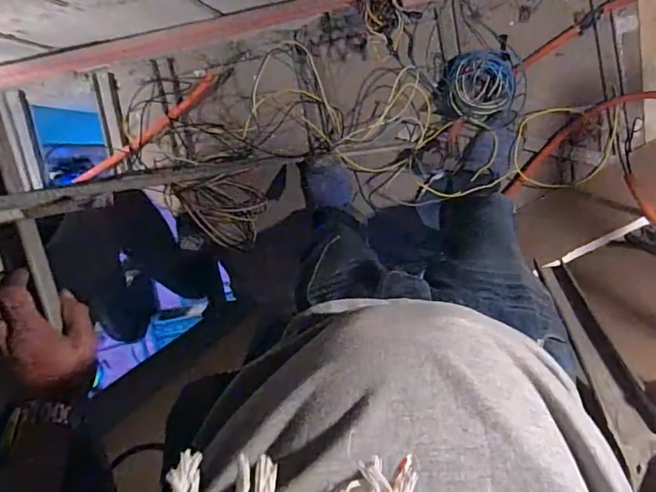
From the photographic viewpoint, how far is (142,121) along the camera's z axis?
60.54 inches

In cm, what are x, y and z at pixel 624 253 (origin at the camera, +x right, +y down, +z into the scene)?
(64.3, 1.8, 100.1)

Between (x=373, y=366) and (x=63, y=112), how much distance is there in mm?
1721

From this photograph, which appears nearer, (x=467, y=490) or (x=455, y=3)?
(x=467, y=490)

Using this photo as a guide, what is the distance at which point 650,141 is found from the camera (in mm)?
1244

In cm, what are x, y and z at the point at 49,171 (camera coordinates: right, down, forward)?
(-86.9, -24.9, 171.3)

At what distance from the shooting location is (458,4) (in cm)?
128.0

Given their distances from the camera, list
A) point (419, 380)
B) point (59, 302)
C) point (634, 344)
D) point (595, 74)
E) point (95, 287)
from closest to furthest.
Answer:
point (419, 380), point (59, 302), point (634, 344), point (595, 74), point (95, 287)

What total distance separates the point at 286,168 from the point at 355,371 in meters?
1.222

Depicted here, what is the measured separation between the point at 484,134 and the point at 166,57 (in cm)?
96.2

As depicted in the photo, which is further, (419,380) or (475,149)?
(475,149)

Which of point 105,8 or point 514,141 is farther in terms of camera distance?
point 514,141

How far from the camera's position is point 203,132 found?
153.2 centimetres

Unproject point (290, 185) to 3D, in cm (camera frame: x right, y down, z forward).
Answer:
(-10.6, -18.5, 150.8)

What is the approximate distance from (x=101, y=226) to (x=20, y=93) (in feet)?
2.087

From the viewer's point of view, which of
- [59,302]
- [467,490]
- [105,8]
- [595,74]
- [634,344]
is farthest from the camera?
[595,74]

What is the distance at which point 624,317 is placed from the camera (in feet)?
2.925

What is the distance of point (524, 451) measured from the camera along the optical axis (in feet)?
0.893

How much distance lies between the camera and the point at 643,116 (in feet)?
4.085

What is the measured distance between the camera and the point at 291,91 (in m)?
1.434

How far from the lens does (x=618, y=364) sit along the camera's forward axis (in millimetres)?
619

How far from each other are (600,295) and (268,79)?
104.9cm

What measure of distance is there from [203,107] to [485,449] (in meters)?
1.421
